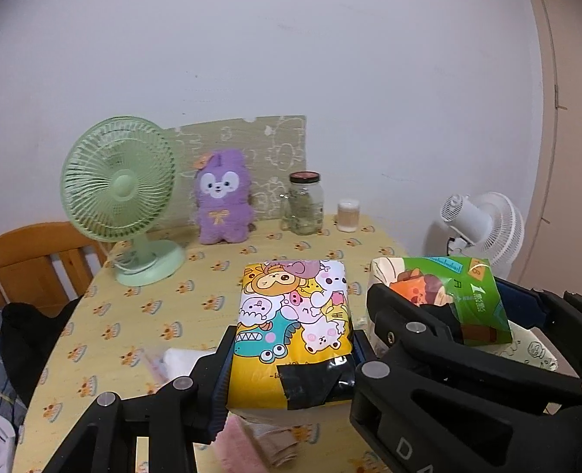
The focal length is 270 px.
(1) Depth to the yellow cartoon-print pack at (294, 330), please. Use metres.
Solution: Roughly 0.101 m
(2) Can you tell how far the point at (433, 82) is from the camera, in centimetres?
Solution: Roughly 62.6 cm
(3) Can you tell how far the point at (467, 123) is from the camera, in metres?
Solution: Roughly 0.693 m
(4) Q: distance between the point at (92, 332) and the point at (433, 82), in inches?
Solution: Roughly 40.5 in
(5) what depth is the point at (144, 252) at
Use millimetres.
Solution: Roughly 515 mm
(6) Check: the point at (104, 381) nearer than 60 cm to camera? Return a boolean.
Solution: True
